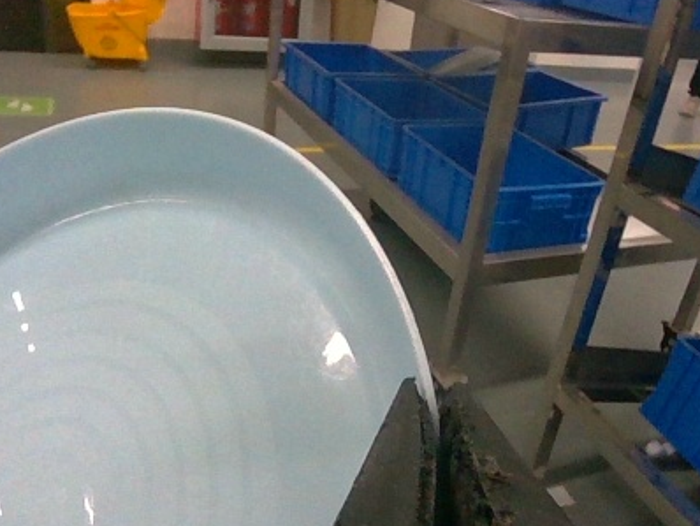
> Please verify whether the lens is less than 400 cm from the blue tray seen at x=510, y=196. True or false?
true
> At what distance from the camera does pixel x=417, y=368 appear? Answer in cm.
roughly 10.1 cm
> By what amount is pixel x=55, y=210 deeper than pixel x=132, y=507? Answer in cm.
roughly 4.2 cm
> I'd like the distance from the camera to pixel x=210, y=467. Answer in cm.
roughly 13.3 cm
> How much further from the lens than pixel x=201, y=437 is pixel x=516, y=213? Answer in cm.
roughly 140.5 cm
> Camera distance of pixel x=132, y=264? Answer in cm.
roughly 16.4 cm
